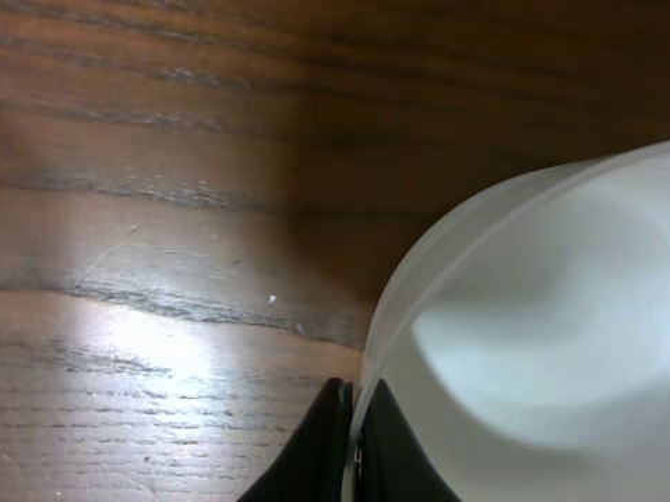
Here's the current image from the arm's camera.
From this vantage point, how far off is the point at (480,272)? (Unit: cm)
12 cm
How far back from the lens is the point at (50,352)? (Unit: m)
0.12 m
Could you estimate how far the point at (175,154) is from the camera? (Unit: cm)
10 cm
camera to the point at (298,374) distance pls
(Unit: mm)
126 mm
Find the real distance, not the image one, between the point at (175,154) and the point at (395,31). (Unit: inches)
2 in
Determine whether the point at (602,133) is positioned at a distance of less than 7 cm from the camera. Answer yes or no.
no
